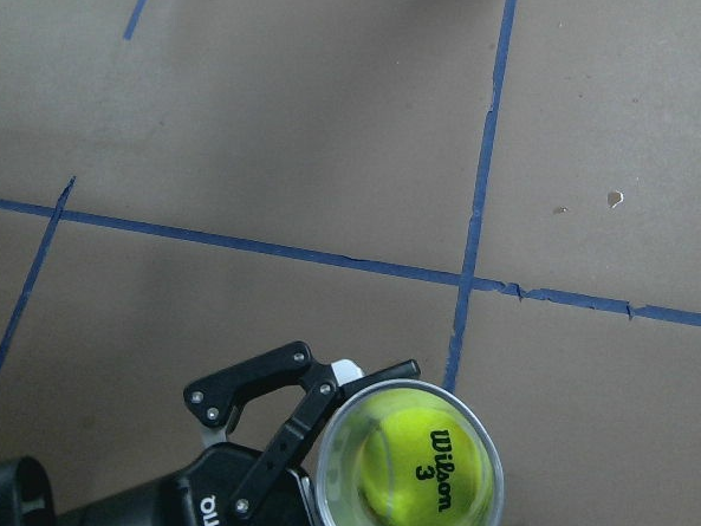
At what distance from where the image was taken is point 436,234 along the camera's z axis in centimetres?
46.5

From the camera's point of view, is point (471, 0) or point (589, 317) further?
point (471, 0)

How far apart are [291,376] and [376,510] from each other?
0.239 ft

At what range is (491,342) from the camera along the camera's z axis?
1.412 ft

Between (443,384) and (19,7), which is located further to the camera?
(19,7)

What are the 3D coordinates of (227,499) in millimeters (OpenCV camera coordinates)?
(-52, 100, 233)

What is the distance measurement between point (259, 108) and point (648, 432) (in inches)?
17.12

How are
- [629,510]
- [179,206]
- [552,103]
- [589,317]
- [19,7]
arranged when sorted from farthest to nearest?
[19,7] → [179,206] → [552,103] → [589,317] → [629,510]

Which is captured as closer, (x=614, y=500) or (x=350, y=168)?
(x=614, y=500)

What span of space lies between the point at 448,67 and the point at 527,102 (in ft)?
0.267

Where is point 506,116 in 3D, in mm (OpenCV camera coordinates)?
(140, -132, 487)

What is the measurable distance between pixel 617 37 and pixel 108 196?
50.0 cm

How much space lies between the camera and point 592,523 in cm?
38.1

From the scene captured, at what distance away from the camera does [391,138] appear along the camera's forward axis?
0.500m

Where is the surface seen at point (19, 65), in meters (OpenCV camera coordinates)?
(-0.365, -0.218, 0.607)

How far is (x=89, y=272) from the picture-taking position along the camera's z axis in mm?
513

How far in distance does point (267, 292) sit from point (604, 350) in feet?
0.906

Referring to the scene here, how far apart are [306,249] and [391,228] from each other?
0.253 ft

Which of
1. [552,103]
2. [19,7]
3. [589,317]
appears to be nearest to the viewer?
[589,317]

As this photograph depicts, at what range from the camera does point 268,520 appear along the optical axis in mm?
231

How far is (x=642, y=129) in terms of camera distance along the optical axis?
0.461 m

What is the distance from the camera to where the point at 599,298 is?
1.398 ft

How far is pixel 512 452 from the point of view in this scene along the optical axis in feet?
1.326
